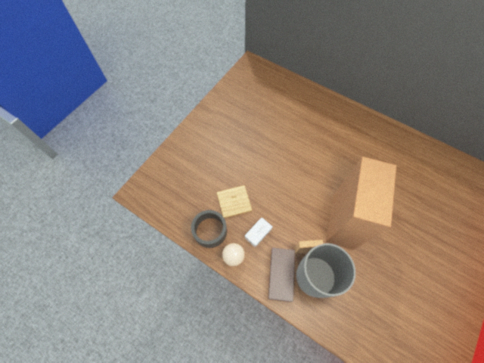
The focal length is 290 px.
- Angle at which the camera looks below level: 65°
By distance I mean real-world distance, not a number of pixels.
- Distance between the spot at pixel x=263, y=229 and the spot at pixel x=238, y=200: 0.12 m
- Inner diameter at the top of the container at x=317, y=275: 0.10 m
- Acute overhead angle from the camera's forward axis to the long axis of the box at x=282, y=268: 6°
